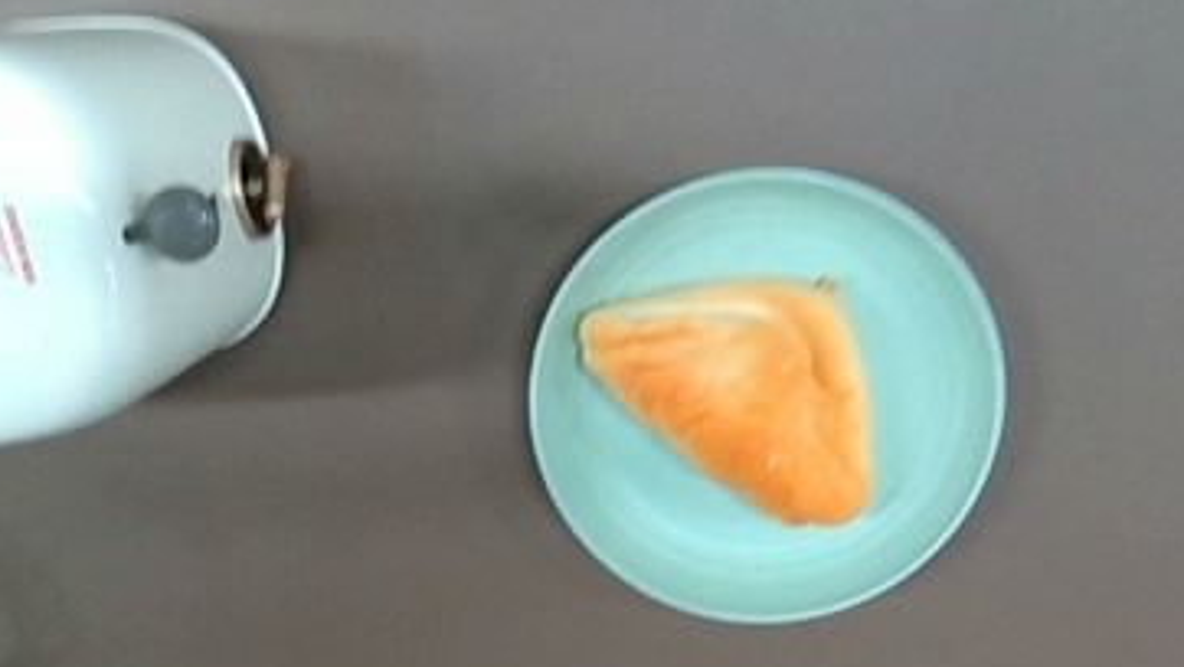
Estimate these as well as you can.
the green plate at (672, 531) width across	200 millimetres
the green plate at (672, 531) distance to camera	569 millimetres
